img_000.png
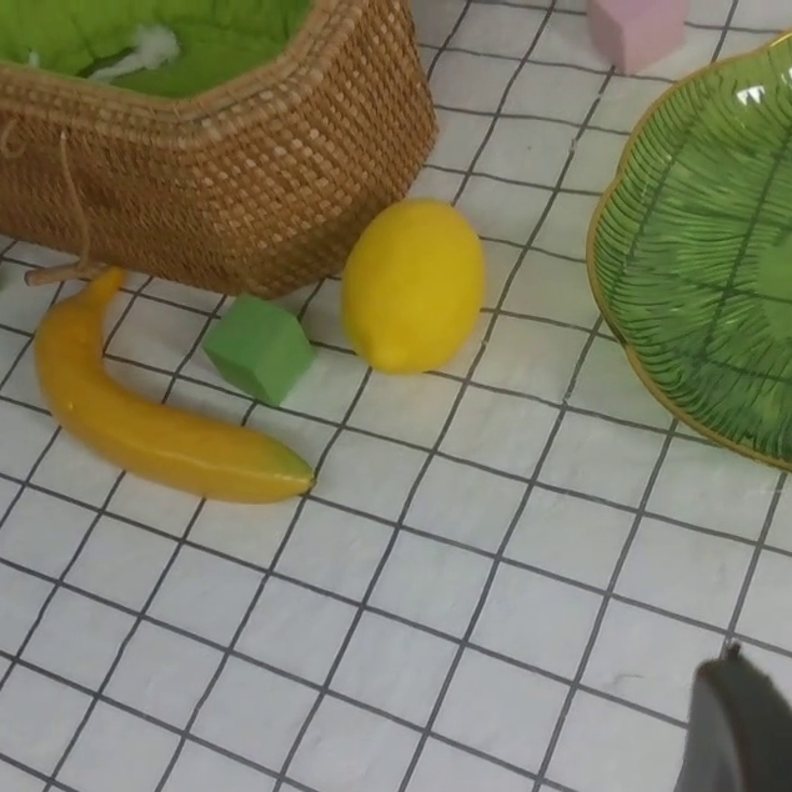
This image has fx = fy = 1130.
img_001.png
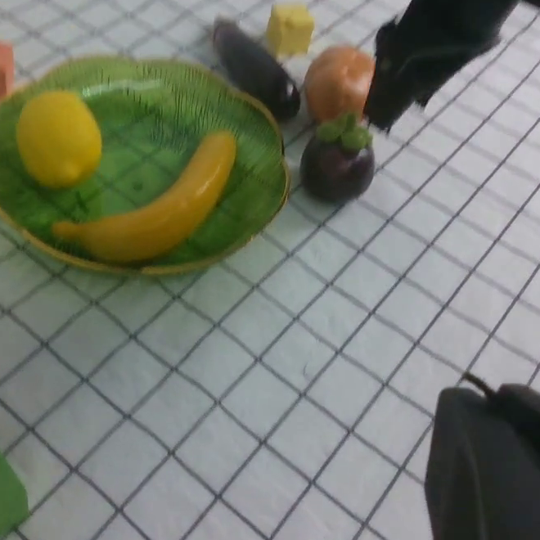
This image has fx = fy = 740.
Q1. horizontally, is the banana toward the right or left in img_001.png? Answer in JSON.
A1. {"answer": "left"}

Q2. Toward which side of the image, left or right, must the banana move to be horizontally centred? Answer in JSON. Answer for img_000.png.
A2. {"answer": "right"}

